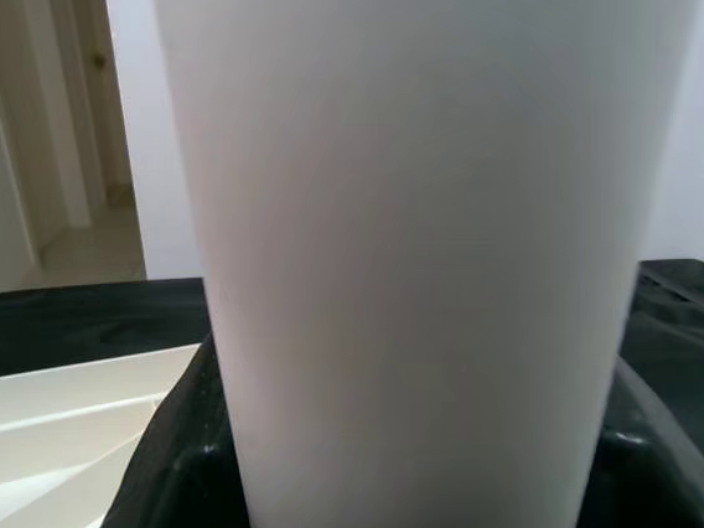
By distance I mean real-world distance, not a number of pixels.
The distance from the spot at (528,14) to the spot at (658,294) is 24.6 in.
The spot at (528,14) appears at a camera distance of 1.7 in.
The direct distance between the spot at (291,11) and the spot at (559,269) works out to 1.4 in.
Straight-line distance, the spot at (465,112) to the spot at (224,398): 1.7 in.
